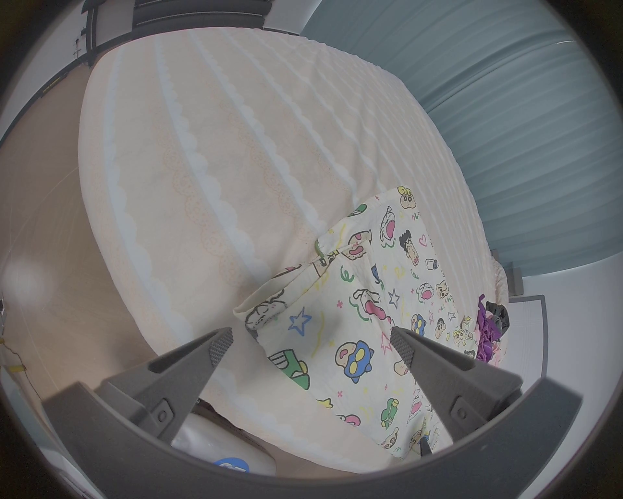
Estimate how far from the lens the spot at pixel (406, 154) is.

roughly 0.344 metres

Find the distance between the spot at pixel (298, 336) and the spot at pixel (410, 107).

roughly 0.967 metres

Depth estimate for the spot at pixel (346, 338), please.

roughly 0.156 metres

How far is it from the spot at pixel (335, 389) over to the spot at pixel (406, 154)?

roughly 0.476 metres

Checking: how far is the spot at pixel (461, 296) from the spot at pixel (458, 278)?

roughly 0.057 metres

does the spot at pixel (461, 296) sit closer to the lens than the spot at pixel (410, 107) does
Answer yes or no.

yes

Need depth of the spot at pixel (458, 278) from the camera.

roughly 0.366 metres

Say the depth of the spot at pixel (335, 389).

roughly 0.140 metres

